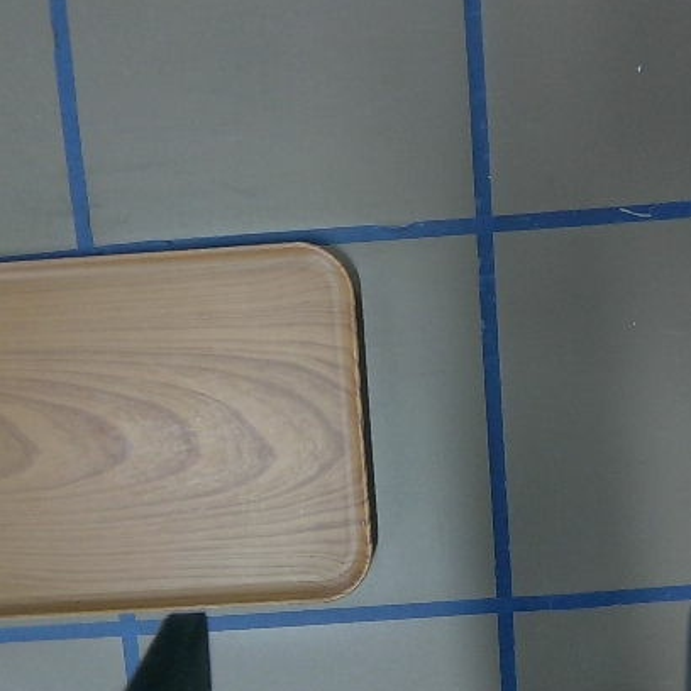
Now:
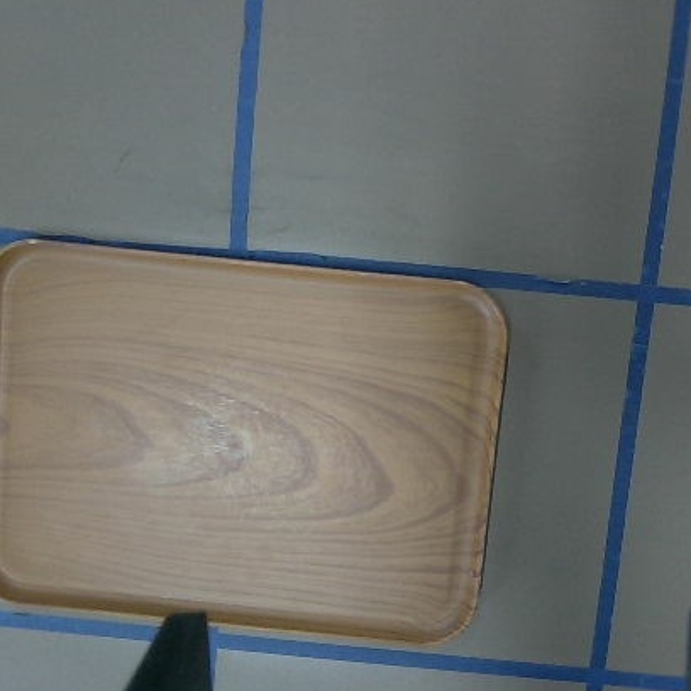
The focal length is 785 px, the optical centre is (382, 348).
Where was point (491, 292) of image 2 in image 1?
[334, 248]
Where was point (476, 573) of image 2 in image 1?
[366, 522]
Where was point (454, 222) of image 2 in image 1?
[286, 187]
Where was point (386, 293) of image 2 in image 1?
[234, 267]
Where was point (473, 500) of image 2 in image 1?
[353, 452]
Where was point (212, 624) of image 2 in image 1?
[127, 612]
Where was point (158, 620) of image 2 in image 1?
[79, 617]
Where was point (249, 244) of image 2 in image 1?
[95, 241]
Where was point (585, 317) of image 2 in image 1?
[428, 258]
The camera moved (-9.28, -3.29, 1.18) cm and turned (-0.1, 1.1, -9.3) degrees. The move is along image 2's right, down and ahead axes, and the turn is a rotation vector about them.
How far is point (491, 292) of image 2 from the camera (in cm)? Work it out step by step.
Same point in image 1: (334, 248)
Lens distortion: small
Without the rotation = (334, 248) rotated by (0.1, -1.1, 9.3) degrees = (336, 239)
Disparity in x = 336 - 491 = -155 px
Pixels from centre = 336 - 382 = -46 px
Depth = (focal length * move right - pixels from centre * move ahead) / disparity = (785 * (-9.28) - (-46) * 1.18) / (-155) = (-7284.8 - (-54.28)) / (-155) = -7230.52 / (-155) = 46.6 cm
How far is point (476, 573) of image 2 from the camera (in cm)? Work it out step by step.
Same point in image 1: (366, 522)
Lens distortion: small
Without the rotation = (366, 522) rotated by (0.1, -1.1, 9.3) degrees = (323, 515)
Disparity in x = 323 - 476 = -153 px
Pixels from centre = 323 - 382 = -59 px
Depth = (focal length * move right - pixels from centre * move ahead) / disparity = (785 * (-9.28) - (-59) * 1.18) / (-153) = (-7284.8 - (-69.62)) / (-153) = -7215.18 / (-153) = 47.2 cm
